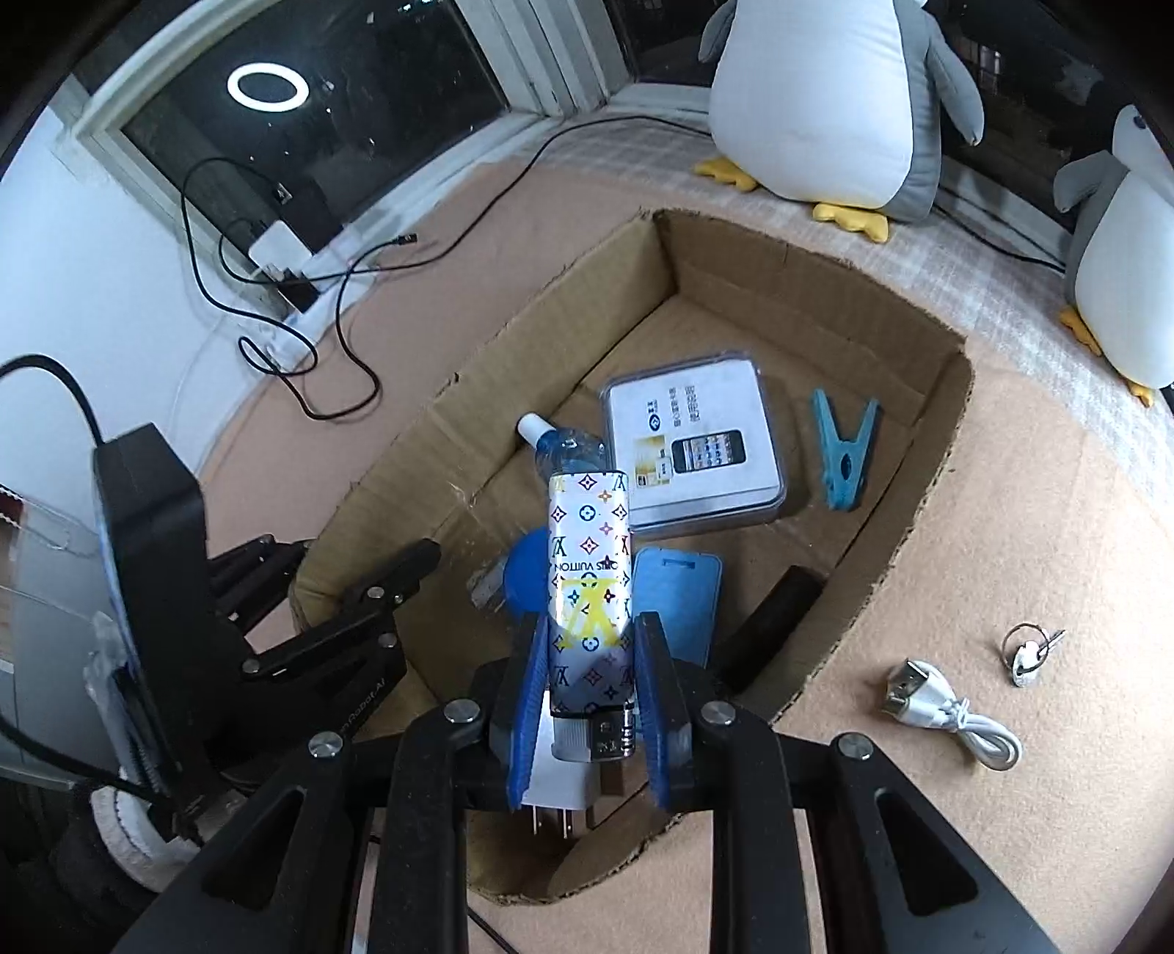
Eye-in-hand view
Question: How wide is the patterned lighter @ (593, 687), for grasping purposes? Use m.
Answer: I'd estimate 0.021 metres.

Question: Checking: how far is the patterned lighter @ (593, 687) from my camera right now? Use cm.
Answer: 11.1 centimetres.

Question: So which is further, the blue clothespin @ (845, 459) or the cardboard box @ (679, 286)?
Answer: The cardboard box is further.

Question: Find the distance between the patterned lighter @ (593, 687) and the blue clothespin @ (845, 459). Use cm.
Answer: Close to 13.7 centimetres.

